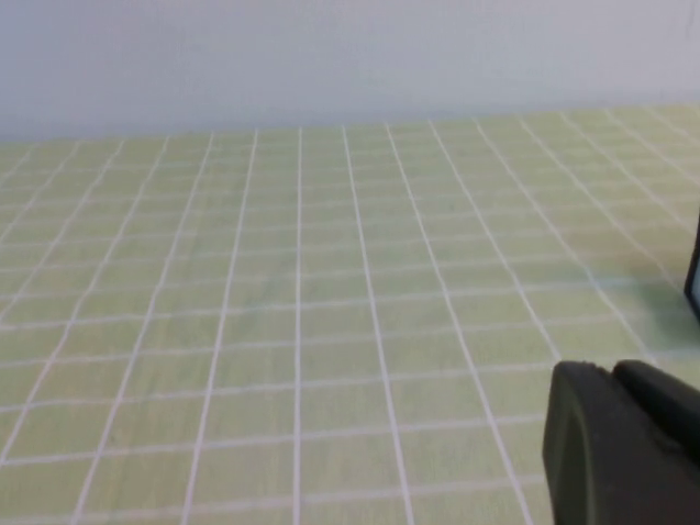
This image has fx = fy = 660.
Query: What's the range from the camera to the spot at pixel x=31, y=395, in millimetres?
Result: Close to 388 millimetres.
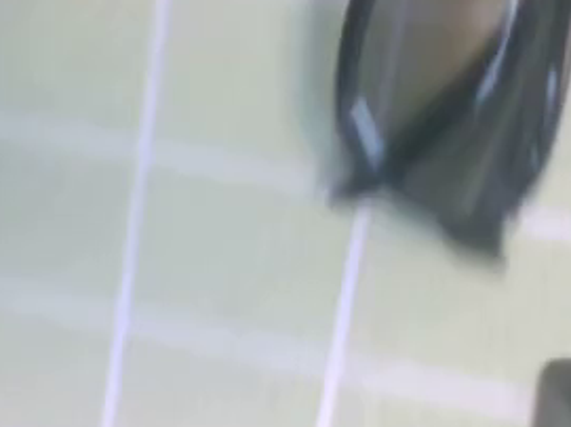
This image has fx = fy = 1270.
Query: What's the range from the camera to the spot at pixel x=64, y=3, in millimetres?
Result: Close to 273 millimetres.
